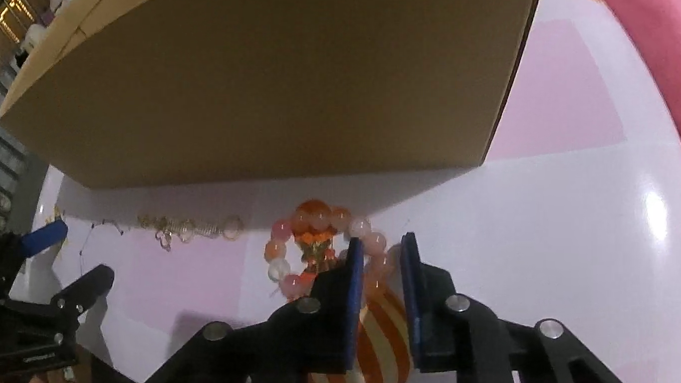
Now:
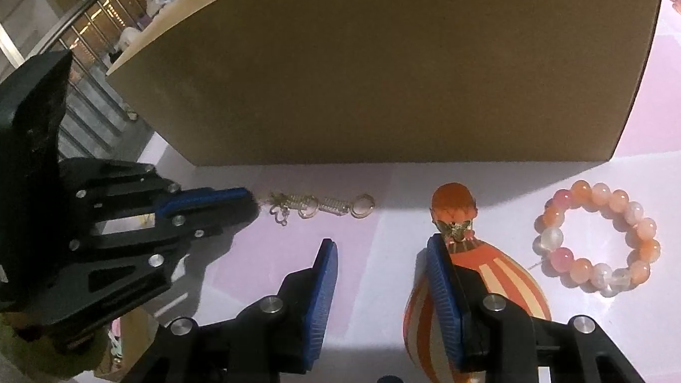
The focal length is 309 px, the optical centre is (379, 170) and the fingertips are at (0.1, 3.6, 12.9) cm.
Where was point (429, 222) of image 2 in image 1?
[292, 242]
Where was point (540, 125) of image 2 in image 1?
[408, 135]
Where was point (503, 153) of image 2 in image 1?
[371, 165]
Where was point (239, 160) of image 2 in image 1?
[129, 183]
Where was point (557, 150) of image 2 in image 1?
[425, 158]
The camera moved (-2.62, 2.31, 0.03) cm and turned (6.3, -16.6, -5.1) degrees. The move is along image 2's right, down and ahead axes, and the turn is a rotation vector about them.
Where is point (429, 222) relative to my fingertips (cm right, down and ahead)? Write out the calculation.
In image 1: (292, 242)
Lens distortion: too large to triangulate
Estimated depth ≈ 13.9 cm
Right of the camera = (x - centre x) × depth / focal length = (429 - 379) × 13.9 / 309 = 2.2 cm
Down from the camera = (y - centre y) × depth / focal length = (222 - 170) × 13.9 / 309 = 2.3 cm
Offset = (right, down, depth) - fingertips = (2.2, 2.3, 13.9) - (0.1, 3.6, 12.9) = (2.1, -1.3, 1.0) cm
Between the fingers? maybe
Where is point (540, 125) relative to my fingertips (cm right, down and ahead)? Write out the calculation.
In image 1: (408, 135)
Lens distortion: too large to triangulate
Estimated depth ≈ 11.4 cm
Right of the camera ≈ 6.7 cm
Down from the camera ≈ -1.9 cm
Offset = (right, down, depth) - fingertips = (6.7, -1.9, 11.4) - (0.1, 3.6, 12.9) = (6.6, -5.5, -1.5) cm
Between the fingers? no
